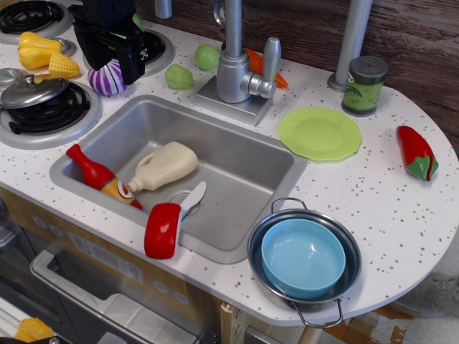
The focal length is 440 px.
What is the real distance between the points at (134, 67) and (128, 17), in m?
0.052
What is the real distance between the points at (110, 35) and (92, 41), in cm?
3.1
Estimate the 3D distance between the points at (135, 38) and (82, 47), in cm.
8.7
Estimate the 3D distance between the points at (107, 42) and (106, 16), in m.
0.038
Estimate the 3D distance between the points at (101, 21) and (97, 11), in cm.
1.0
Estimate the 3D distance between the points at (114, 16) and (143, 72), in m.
0.069
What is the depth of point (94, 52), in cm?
49.8
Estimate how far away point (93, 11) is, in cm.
43.7
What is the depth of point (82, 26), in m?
0.474
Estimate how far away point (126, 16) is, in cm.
45.9
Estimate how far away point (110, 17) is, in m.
0.442
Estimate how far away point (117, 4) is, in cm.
44.2
